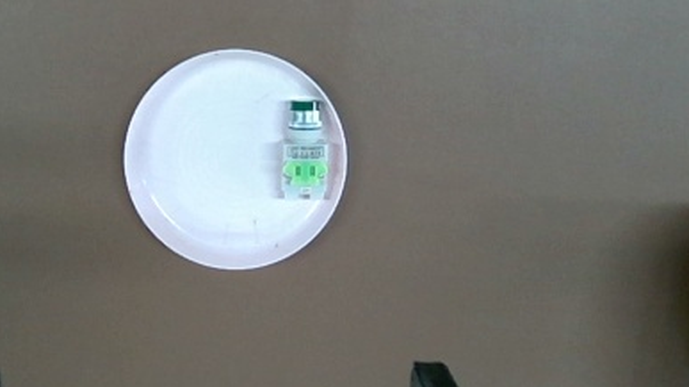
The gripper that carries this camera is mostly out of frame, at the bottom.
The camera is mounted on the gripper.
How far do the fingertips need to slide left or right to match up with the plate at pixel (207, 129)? Left 30mm.
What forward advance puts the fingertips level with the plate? 422mm.
